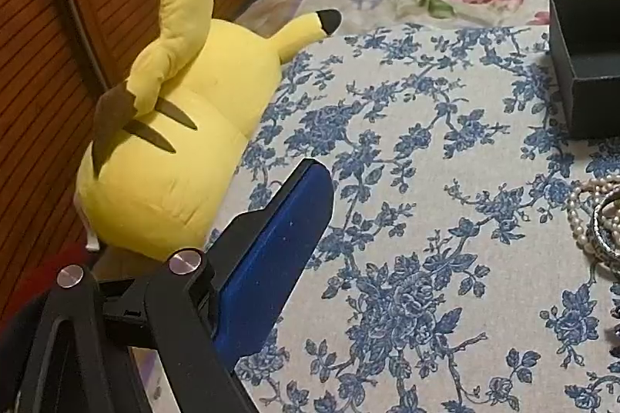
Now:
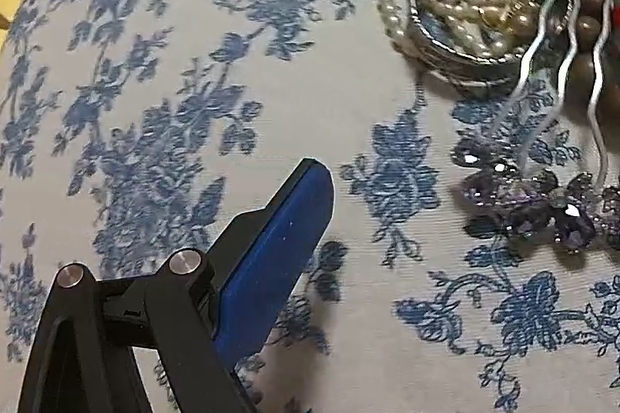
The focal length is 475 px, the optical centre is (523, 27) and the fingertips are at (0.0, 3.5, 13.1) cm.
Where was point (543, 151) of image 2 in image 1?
out of view
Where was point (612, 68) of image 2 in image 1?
out of view
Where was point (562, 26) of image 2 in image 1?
out of view
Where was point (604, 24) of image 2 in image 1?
out of view
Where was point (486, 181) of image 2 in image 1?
out of view
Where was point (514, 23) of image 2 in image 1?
out of view
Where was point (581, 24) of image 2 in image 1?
out of view
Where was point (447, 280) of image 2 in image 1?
[596, 377]
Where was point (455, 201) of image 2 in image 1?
[607, 337]
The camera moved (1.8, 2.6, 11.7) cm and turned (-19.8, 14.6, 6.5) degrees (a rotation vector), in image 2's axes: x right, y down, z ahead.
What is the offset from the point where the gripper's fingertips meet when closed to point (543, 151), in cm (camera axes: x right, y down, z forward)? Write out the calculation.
In image 1: out of view, so can't triangulate
Estimated depth ≈ 14.7 cm
Right of the camera = (x - centre x) * depth / focal length = (543 - 523) * 14.7 / 475 = 0.6 cm
Down from the camera = (y - centre y) * depth / focal length = (151 - 27) * 14.7 / 475 = 3.8 cm
From the fingertips = (right, down, depth) - fingertips = (0.6, 3.8, 14.7) - (0.0, 3.5, 13.1) = (0.6, 0.3, 1.6) cm
Is that point where the fingertips would close? maybe
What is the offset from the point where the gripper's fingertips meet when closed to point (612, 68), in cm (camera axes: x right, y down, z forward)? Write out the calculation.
In image 1: out of view, so can't triangulate
Estimated depth ≈ 15.6 cm
Right of the camera = (x - centre x) * depth / focal length = (612 - 523) * 15.6 / 475 = 2.9 cm
Down from the camera = (y - centre y) * depth / focal length = (68 - 27) * 15.6 / 475 = 1.3 cm
From the fingertips = (right, down, depth) - fingertips = (2.9, 1.3, 15.6) - (0.0, 3.5, 13.1) = (2.9, -2.2, 2.5) cm
Is that point where the fingertips would close? no
